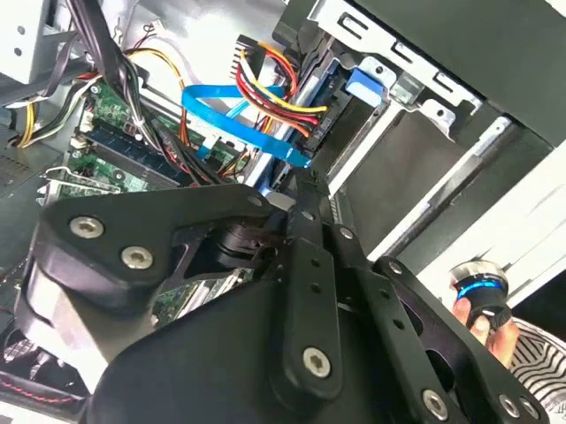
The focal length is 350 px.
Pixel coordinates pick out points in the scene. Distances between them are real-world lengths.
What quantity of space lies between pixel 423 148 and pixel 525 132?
87mm

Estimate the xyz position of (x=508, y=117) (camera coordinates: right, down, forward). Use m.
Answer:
(0.098, -0.040, 0.149)

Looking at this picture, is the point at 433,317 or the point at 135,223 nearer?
the point at 135,223

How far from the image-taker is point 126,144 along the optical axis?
0.316 m

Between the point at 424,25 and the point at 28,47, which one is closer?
the point at 424,25

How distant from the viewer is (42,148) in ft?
1.117

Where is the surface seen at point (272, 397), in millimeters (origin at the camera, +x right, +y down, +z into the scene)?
(-1, 33, 61)

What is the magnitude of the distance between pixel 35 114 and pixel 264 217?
0.961 ft

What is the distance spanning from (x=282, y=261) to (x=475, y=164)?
11.9cm

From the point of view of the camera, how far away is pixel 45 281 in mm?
70

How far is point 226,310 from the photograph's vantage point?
74 millimetres

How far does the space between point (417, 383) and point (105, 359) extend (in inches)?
2.32

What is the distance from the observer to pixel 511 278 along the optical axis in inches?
16.39

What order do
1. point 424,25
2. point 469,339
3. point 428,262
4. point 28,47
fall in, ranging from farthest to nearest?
point 428,262, point 28,47, point 424,25, point 469,339

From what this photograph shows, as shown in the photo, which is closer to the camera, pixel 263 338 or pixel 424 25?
pixel 263 338

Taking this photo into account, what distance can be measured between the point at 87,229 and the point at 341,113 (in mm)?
132

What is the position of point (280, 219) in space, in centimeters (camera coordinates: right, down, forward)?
(0.0, 0.3, 12.1)

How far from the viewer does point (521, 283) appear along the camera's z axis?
42.0 centimetres

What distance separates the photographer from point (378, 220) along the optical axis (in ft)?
0.827

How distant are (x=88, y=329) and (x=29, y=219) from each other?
35.6cm

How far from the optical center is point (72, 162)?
1.123 ft

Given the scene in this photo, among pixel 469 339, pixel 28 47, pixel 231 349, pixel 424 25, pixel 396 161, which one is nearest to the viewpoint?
pixel 231 349

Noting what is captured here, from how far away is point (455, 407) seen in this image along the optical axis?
67 mm
